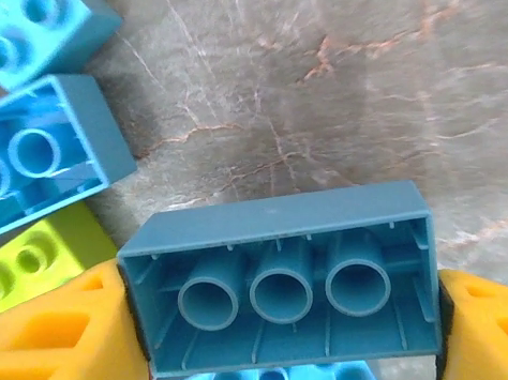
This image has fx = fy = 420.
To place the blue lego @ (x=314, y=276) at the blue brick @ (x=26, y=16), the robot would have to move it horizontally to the left in the image.
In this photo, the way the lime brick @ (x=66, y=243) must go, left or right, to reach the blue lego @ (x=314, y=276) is right.
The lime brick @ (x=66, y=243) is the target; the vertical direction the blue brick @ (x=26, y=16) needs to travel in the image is down.
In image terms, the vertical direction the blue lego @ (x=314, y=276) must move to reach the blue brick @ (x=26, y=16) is up.
